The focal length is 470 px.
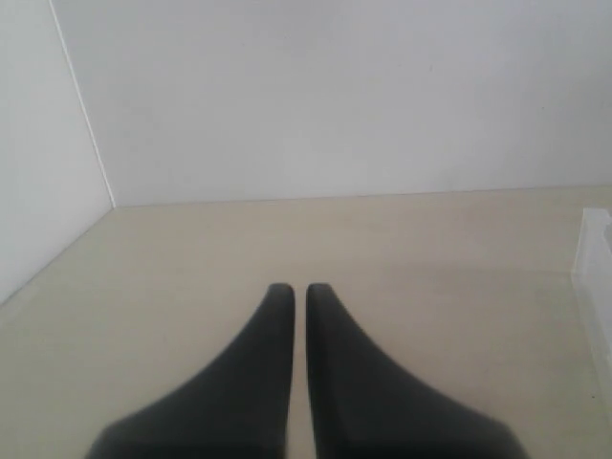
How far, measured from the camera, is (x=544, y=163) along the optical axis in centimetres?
60.4

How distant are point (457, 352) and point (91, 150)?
537 mm

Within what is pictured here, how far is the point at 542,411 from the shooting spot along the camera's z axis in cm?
32.4

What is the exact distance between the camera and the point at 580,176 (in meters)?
0.61

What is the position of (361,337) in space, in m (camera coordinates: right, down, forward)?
(0.011, 0.024, 0.089)

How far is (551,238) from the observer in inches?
20.29

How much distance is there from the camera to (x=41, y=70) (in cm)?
56.5

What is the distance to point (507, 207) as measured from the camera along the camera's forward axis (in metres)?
0.59

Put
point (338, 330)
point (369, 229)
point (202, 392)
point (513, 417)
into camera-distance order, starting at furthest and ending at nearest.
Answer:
1. point (369, 229)
2. point (513, 417)
3. point (338, 330)
4. point (202, 392)

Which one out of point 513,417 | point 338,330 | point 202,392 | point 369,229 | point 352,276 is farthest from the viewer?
point 369,229

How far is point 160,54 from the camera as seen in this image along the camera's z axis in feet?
1.94

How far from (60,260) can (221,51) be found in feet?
1.06

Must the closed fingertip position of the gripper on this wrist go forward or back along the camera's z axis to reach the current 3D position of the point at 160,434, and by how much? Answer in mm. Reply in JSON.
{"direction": "back", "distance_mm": 68}

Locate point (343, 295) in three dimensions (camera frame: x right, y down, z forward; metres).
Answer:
(0.039, 0.085, 0.461)

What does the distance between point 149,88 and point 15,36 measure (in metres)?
0.15

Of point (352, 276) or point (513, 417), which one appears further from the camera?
point (352, 276)

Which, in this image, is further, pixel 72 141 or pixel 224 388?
pixel 72 141

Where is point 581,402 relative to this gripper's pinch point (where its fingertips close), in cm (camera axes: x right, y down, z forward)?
(19.0, 10.2, 20.7)

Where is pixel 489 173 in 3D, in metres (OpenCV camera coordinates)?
(0.242, -0.045, 0.620)

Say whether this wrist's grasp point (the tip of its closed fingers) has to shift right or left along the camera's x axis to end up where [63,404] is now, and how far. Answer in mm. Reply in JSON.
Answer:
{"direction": "left", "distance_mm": 191}

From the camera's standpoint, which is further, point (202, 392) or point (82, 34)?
point (82, 34)

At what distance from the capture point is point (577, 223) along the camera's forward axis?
1.767ft

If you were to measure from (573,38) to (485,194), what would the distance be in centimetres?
20.5

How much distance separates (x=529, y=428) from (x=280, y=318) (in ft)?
0.97

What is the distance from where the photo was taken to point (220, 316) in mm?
451

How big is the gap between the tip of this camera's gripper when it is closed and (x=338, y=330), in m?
0.03

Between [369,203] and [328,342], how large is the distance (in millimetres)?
557
